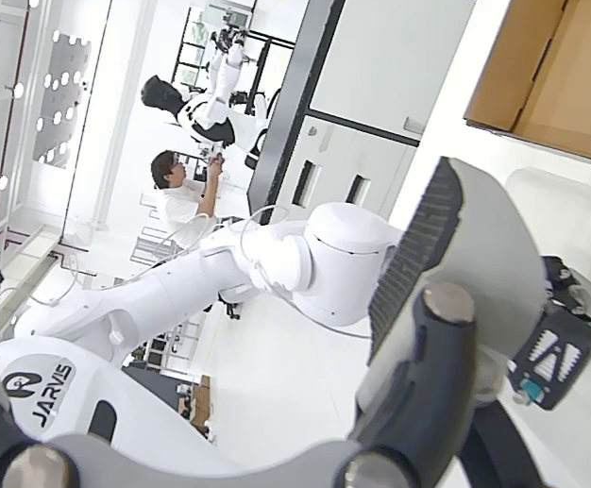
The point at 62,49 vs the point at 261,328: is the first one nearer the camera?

No

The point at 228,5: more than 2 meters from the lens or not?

Yes

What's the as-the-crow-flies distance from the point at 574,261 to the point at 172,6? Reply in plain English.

Measured point to point, the point at 574,261 and the point at 172,6 are 6.3 meters apart.

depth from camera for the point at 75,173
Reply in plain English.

From where the picture was taken, the point at 75,173 is about 6.0 meters away.

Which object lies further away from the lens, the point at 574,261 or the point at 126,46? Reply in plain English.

Of the point at 574,261 and the point at 126,46, the one farther from the camera is the point at 126,46.

